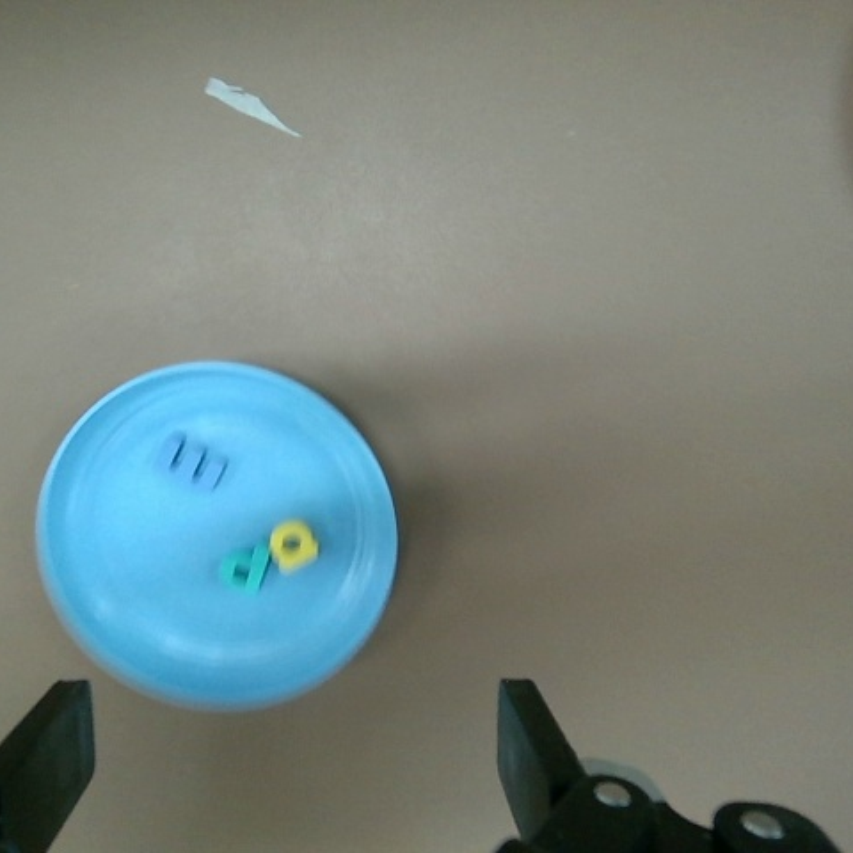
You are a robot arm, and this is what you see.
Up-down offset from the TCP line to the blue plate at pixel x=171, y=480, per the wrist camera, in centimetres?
1.5 centimetres up
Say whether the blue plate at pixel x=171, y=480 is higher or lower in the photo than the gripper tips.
higher
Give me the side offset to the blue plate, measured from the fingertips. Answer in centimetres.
8.7 centimetres left
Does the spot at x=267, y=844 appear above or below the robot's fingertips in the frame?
below
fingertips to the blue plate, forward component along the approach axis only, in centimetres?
23.2 centimetres
